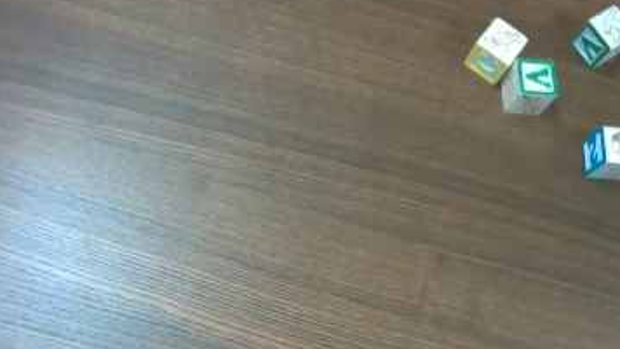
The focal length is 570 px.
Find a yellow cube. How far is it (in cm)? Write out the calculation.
Pixel: (495, 49)
Edge pixels: (478, 73), (511, 29)
Size in the image = sqrt((511 - 478)^2 + (73 - 29)^2) = 55 px
Real size ≈ 4.0 cm
Depth = focal length * real size / size in the image = 570 * 4.0 / 55 = 41.5 cm
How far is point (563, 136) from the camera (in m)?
0.441
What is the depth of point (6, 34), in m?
0.398
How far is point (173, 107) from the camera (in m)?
0.401
